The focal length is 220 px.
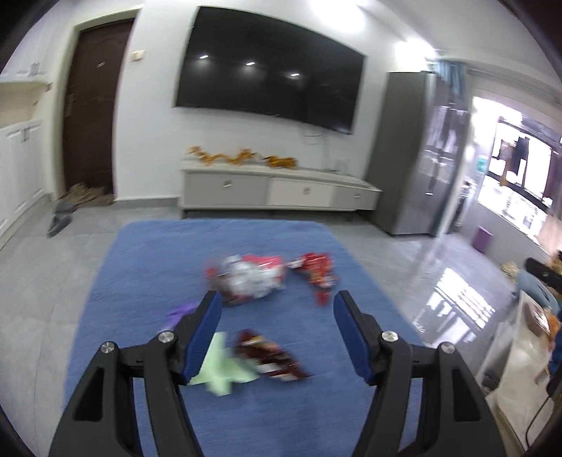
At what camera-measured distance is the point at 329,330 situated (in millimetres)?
303

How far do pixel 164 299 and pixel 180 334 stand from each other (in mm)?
266

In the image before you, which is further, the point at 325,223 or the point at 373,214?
the point at 373,214

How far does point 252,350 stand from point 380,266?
1.411 m

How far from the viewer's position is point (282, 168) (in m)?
1.645

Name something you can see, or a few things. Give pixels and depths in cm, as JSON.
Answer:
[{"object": "blue rug", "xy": [140, 266], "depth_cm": 34.2}, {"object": "green scrap", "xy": [221, 368], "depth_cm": 21.3}]

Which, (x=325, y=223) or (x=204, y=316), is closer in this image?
(x=204, y=316)

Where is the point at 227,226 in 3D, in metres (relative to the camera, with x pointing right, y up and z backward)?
(-0.126, 0.028, -0.529)

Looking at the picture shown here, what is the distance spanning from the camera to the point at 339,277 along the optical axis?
0.426 meters

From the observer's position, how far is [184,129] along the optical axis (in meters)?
1.336

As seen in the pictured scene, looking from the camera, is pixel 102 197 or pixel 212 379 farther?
pixel 102 197

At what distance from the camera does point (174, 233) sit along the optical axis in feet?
1.496

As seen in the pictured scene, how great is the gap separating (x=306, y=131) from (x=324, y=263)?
1618 mm

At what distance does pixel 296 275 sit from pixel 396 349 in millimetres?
351

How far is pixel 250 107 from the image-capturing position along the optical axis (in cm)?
137.7

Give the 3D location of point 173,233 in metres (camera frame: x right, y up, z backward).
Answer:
(-0.239, 0.008, -0.452)

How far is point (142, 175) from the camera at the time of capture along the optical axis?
1.380 meters

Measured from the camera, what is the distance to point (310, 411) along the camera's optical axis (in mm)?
185
